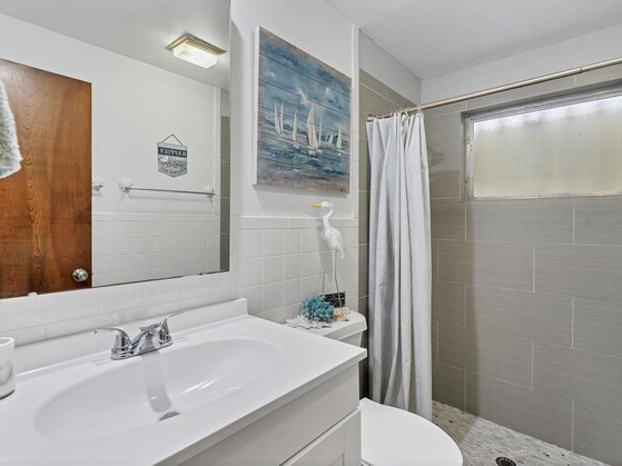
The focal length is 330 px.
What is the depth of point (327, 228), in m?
1.571
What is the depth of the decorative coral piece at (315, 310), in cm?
142.0
